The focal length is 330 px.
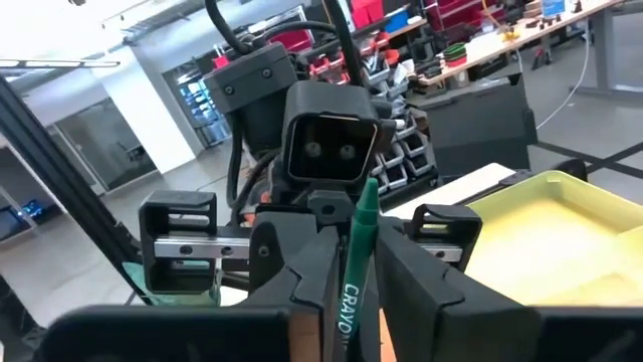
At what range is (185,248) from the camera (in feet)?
0.543

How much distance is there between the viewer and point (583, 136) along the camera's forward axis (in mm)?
2220

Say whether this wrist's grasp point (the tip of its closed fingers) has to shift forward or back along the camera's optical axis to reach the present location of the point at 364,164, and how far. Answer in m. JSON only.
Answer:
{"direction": "forward", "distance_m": 0.080}

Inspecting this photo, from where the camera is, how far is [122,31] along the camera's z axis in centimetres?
441.4

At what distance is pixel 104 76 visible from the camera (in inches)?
184.45

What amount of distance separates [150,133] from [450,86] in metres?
4.598

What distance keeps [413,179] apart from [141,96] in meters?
4.412

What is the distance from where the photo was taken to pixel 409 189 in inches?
92.06

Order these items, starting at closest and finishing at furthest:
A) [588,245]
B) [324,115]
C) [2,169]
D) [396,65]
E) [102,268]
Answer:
[324,115]
[588,245]
[396,65]
[102,268]
[2,169]

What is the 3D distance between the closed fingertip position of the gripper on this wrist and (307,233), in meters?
0.048

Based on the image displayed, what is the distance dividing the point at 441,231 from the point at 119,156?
5.833 m

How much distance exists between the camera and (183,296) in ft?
0.573

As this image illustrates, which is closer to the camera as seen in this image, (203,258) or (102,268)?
(203,258)

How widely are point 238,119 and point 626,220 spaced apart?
537 mm

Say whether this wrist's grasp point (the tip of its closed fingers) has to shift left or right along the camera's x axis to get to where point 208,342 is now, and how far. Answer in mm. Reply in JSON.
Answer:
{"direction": "left", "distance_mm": 23}

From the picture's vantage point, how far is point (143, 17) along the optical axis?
162.67 inches

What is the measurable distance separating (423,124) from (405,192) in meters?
0.501

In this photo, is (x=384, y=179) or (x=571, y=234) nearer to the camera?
(x=571, y=234)

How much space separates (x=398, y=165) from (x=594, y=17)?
1882 millimetres

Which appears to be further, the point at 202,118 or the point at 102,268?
the point at 202,118

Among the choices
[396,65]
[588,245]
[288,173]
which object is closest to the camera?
[288,173]

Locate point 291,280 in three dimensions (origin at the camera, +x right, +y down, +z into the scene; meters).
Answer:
(-0.006, 0.020, 0.067)

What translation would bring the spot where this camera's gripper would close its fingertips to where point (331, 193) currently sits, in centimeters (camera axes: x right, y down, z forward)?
(-0.6, -1.2, 7.8)

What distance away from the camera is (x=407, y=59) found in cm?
233.3

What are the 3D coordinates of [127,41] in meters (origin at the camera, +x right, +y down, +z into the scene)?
(-2.793, -2.010, 4.595)

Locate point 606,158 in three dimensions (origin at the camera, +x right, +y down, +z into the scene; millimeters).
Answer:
(1704, -145, 1930)

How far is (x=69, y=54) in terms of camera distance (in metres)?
4.059
